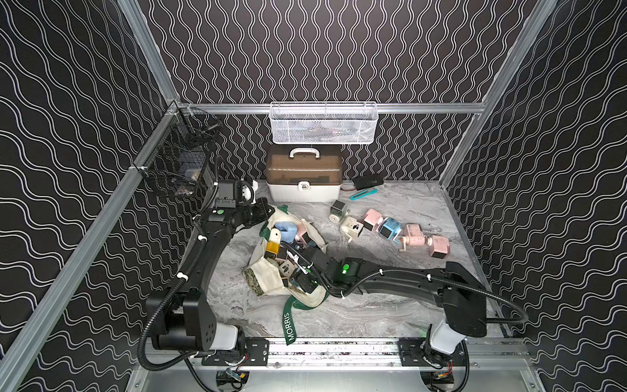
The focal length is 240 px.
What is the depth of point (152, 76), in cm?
82.9
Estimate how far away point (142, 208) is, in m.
0.77
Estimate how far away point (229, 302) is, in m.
0.86
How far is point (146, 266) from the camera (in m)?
0.80
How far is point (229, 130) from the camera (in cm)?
105.3
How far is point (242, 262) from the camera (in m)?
0.95
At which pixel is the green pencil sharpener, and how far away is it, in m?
(338, 209), 1.015 m
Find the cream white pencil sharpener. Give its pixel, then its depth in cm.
(350, 227), 100.3 cm
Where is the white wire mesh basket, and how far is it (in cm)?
(340, 122), 103.5 cm
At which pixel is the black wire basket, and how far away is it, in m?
(174, 164), 0.953 m
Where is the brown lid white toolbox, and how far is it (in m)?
(302, 173), 1.086 m
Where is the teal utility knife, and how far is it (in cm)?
(360, 194), 117.0 cm
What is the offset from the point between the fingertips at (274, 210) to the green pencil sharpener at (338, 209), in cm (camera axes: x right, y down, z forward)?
23.6, -0.1, 18.1
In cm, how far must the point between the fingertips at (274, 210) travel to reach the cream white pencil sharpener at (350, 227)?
34.0
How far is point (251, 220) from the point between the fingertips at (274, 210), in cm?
12.8
